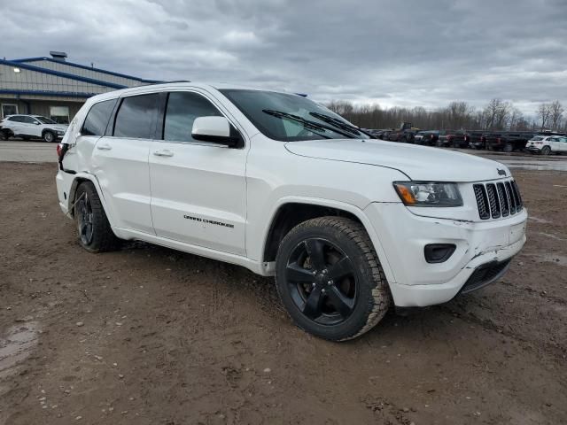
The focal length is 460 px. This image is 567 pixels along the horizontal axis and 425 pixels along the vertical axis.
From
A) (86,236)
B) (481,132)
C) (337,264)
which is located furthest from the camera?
(481,132)

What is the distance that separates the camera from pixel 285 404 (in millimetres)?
2486

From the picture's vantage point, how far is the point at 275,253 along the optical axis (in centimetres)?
349

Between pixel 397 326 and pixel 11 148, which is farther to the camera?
pixel 11 148

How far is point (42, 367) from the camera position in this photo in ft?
9.12

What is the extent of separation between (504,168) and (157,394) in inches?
112

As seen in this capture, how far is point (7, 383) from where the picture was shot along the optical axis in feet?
8.57

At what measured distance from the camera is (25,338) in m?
3.16

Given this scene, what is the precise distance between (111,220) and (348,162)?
2786 mm

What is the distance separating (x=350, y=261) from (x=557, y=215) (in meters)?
6.32

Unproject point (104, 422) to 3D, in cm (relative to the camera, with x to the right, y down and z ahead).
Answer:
(-89, 104, 230)

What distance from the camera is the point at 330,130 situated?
3.98 metres

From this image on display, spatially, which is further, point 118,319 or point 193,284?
point 193,284

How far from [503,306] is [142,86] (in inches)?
155

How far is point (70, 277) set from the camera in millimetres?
4352

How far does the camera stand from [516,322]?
351 cm

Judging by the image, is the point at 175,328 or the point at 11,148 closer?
the point at 175,328

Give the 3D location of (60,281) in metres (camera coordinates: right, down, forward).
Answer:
(-2.04, 0.63, 4.25)

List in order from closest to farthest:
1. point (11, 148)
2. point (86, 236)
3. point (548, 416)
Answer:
point (548, 416) < point (86, 236) < point (11, 148)

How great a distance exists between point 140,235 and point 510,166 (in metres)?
18.5

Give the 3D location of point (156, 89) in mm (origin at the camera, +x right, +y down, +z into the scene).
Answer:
(-1181, -1140, 4312)

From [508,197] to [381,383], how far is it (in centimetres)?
155

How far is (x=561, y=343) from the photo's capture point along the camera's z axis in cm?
320
